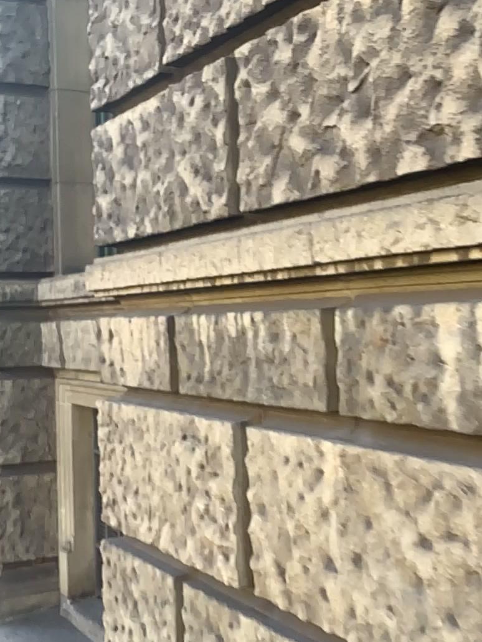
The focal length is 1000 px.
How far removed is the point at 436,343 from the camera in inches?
78.7

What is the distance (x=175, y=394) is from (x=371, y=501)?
1.11 m

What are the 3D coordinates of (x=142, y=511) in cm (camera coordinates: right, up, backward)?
(-34, -65, -342)

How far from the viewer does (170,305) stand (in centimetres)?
314

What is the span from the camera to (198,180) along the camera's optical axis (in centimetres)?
291

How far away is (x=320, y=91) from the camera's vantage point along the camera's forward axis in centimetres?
233

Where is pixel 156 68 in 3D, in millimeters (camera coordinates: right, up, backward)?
(-273, 822, -3198)

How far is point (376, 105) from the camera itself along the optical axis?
2.13 m

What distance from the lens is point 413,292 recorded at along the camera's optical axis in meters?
2.10

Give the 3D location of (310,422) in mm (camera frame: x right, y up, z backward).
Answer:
(168, -245, -2450)

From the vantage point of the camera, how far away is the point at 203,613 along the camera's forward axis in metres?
3.00

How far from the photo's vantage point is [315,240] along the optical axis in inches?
92.3

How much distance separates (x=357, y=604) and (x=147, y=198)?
154cm

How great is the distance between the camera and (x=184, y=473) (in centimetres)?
307
